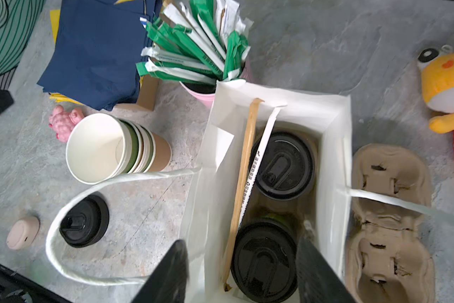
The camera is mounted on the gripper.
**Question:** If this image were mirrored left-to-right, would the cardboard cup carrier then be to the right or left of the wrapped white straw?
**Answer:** left

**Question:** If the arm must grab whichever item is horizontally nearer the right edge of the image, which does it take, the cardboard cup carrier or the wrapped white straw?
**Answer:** the cardboard cup carrier

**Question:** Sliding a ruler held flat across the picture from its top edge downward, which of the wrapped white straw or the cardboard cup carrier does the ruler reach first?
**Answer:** the wrapped white straw

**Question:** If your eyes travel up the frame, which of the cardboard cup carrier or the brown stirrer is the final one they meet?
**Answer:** the brown stirrer

